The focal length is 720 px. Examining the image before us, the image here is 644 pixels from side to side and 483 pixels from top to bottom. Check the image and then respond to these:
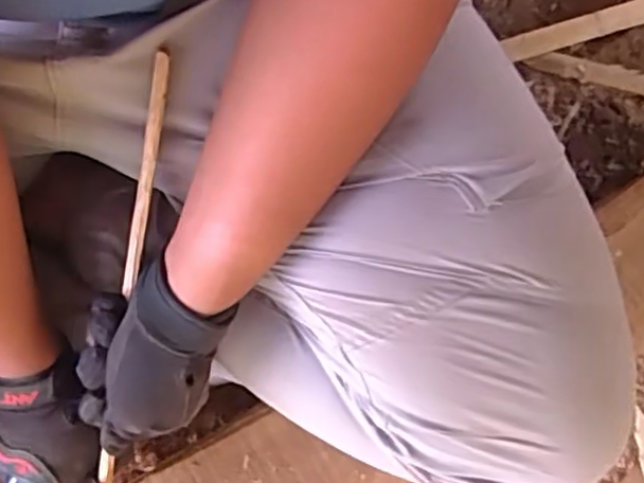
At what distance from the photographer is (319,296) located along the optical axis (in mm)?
422

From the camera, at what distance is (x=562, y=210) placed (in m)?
0.441

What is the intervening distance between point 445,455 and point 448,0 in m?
0.250

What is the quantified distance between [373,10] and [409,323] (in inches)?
6.67

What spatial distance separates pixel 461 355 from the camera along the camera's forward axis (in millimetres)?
411

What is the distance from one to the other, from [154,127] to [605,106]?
1.643 ft

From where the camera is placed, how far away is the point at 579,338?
0.426m

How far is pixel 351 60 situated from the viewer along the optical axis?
36.7cm

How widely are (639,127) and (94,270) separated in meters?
0.536

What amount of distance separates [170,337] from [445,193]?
17.7 centimetres

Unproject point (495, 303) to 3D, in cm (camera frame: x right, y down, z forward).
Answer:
(9.0, 3.3, 41.1)

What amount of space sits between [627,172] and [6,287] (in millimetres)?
581

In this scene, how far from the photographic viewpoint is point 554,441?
0.415 meters

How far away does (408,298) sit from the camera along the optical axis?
0.411 meters

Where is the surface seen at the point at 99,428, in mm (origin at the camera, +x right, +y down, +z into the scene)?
(-155, 129, 479)

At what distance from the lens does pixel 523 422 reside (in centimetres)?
41.3

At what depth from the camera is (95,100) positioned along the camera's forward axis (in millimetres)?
407

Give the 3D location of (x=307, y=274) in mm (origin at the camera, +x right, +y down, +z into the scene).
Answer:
(-11, 19, 421)
